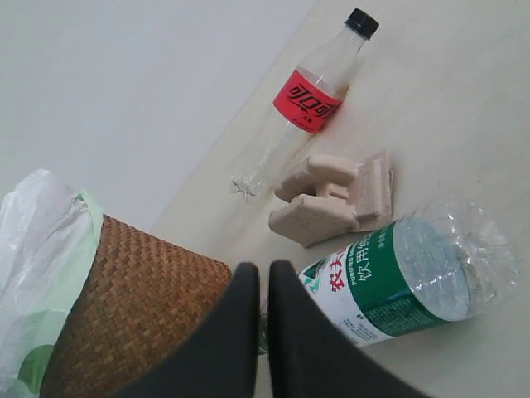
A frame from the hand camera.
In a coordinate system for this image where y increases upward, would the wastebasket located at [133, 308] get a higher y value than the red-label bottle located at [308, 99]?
No.
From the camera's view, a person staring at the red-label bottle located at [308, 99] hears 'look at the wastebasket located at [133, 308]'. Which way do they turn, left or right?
Left.
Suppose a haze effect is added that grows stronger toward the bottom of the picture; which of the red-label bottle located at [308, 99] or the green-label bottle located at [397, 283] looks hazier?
The green-label bottle.
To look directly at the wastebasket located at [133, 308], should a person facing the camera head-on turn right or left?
Right.
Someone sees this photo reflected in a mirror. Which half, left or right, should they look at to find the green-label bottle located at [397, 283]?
Left.
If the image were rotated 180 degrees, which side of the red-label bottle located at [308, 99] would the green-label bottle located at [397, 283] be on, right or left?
Left.
